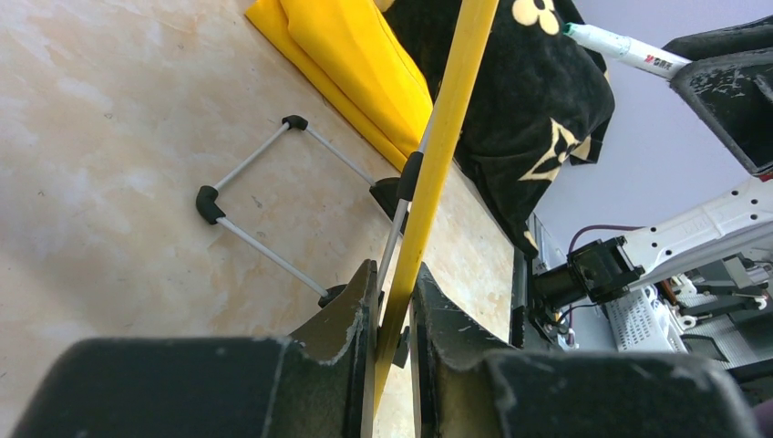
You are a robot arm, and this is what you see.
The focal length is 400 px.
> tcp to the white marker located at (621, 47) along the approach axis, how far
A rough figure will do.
Depth-wise, along the approach, the white marker located at (621, 47) lies in front of the fingers by 8 centimeters.
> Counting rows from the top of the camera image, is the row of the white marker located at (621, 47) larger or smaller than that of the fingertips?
The row number is smaller for the white marker located at (621, 47).
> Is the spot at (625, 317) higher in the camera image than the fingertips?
No.
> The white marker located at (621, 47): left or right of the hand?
For alignment with the white marker located at (621, 47), the direction of travel is right.
